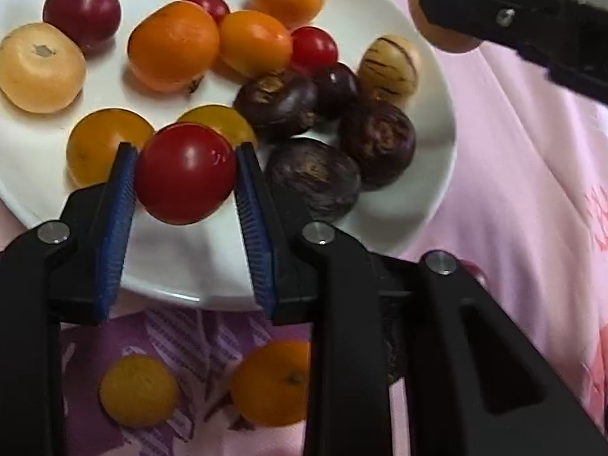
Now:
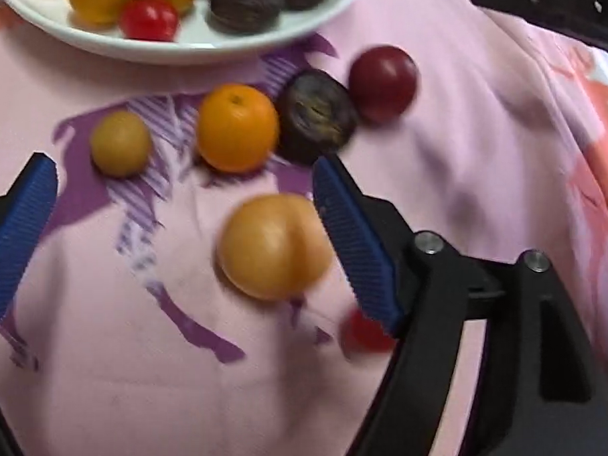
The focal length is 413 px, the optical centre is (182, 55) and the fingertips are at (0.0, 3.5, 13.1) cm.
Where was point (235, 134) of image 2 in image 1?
[283, 408]
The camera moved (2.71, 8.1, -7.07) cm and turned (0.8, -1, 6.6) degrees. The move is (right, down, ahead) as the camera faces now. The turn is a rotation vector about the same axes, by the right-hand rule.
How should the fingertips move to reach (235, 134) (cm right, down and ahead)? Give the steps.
In image 1: (283, 408)
Lens distortion: too large to triangulate
Depth by eye ≈ 16.2 cm
Right of the camera = (x - centre x) × depth / focal length = (235 - 182) × 16.2 / 413 = 2.1 cm
Down from the camera = (y - centre y) × depth / focal length = (134 - 55) × 16.2 / 413 = 3.1 cm
Offset = (right, down, depth) - fingertips = (2.1, 3.1, 16.2) - (0.0, 3.5, 13.1) = (2.1, -0.4, 3.1) cm
Between the fingers? no
